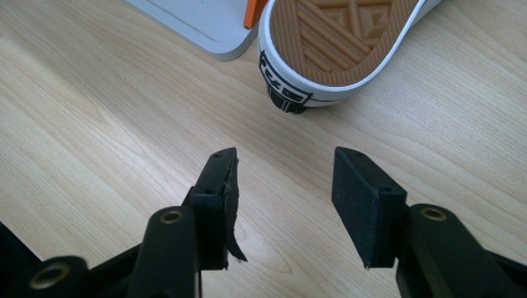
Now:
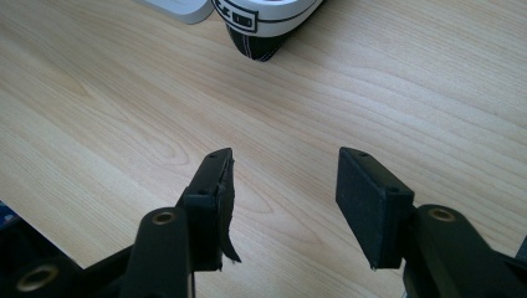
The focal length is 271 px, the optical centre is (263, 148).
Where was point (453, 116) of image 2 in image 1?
[482, 198]
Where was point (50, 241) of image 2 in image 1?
hidden
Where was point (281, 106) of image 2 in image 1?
[310, 164]
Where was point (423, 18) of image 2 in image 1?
[463, 92]
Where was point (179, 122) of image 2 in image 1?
[201, 165]
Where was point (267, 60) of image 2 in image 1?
[300, 113]
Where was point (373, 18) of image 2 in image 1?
[413, 84]
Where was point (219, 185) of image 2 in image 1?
on the gripper
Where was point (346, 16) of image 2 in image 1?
[385, 78]
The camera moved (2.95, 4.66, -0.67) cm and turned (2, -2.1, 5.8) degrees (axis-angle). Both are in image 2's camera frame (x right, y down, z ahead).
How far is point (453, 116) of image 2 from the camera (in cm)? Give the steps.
In image 1: (482, 198)
Lens distortion: small
With the camera's turn undone = (482, 198) rotated by (-2, 2.1, -5.8) degrees = (505, 186)
Disparity in y = 186 - 116 = 70 px
Pixels from centre = 186 - 148 = 38 px
Depth = (focal length · move down - pixels from centre · move ahead) / disparity = (271 · 4.66 - 38 · (-0.67)) / 70 = (1262.86 - (-25.46)) / 70 = 1288.32 / 70 = 18.4 cm
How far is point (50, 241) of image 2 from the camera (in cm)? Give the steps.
In image 1: hidden, so can't triangulate
Depth by eye ≈ 22.9 cm
